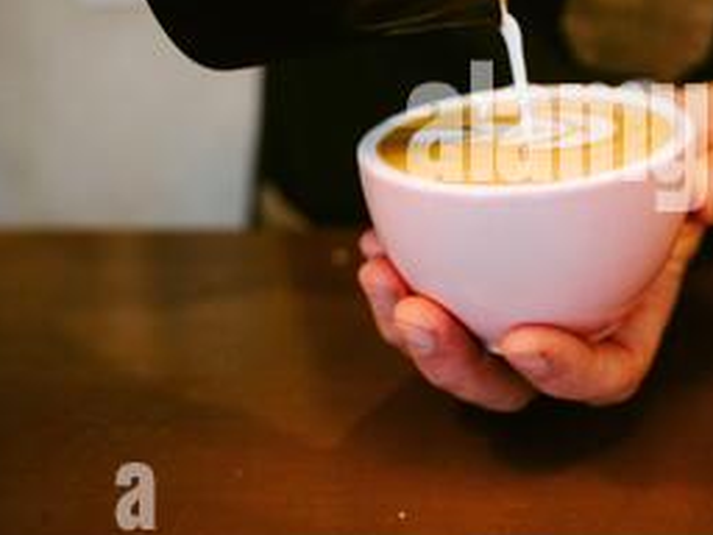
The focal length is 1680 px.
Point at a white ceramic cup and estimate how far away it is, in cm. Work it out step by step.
Position in the image: (533, 229)
Opposite edges: (380, 241), (683, 218)
Apparent size = √((683 − 380)² + (241 − 218)²) = 304 px
Real size ≈ 9.0 cm
Distance = focal length × real size ÷ apparent size = 1680 × 9.0 ÷ 304 = 49.7 cm
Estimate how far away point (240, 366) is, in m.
0.587
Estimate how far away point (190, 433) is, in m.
0.546
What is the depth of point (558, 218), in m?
0.480
